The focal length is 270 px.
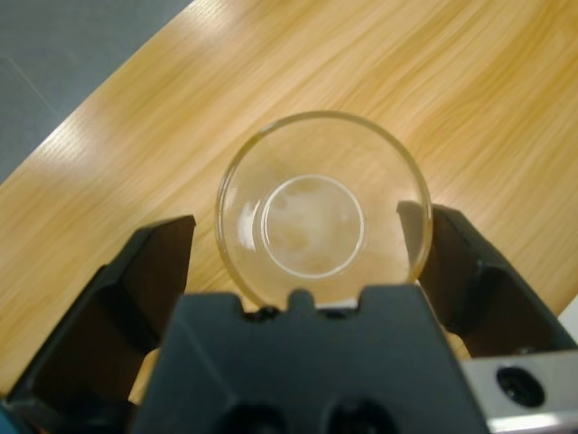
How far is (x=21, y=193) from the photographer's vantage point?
6.46 inches

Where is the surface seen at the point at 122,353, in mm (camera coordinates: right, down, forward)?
(-49, 34, 75)

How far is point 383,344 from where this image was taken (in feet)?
0.157

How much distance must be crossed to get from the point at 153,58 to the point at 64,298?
159mm

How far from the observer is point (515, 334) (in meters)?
0.065

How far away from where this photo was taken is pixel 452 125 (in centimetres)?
16.9

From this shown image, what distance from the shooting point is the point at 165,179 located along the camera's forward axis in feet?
0.544

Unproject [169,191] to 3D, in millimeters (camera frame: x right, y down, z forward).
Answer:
(-78, -27, 166)

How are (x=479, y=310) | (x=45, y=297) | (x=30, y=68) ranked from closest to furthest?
(x=479, y=310)
(x=45, y=297)
(x=30, y=68)

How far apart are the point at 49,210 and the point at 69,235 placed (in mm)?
21

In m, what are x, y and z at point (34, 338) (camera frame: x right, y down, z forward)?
(-0.165, 0.066, 0.165)

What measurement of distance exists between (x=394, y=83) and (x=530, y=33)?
0.333 feet

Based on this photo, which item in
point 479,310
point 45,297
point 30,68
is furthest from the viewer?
point 30,68

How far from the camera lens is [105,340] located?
0.070 meters

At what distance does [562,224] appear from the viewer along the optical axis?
170 mm

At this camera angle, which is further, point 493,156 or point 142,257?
point 493,156

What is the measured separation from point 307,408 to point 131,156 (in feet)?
0.584

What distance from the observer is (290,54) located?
167 mm

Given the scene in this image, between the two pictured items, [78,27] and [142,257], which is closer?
[142,257]

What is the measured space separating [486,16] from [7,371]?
0.387 m

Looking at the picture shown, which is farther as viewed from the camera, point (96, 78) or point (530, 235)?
point (96, 78)

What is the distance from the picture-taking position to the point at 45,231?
16.5 centimetres

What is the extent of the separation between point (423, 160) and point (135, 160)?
179mm
